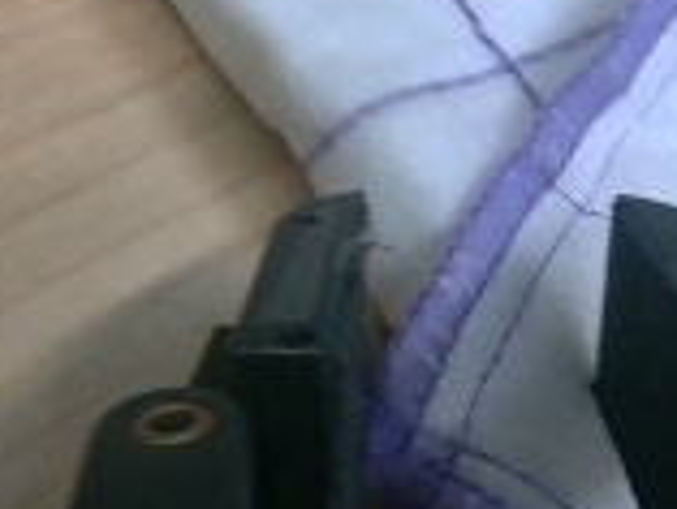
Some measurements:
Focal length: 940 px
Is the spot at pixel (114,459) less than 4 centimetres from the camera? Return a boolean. false
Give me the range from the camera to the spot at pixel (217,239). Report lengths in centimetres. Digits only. 12.2
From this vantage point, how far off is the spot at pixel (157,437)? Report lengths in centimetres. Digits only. 7.0
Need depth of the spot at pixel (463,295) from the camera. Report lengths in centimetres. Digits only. 9.5
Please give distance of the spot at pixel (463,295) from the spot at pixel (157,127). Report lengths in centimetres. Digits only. 5.3
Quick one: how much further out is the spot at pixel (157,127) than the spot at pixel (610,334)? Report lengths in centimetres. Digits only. 3.3
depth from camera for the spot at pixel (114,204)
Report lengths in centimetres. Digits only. 12.0
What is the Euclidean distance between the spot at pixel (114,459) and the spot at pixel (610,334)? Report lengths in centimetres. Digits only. 5.2
